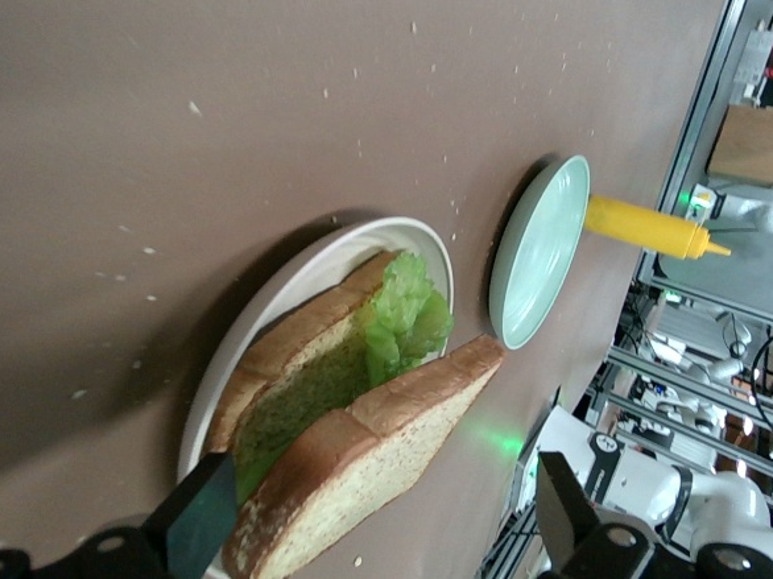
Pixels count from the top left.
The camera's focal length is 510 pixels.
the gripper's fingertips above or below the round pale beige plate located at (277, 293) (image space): Below
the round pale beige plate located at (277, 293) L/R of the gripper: Left
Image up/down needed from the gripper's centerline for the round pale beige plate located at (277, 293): Up
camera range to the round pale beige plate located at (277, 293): 20.7 cm
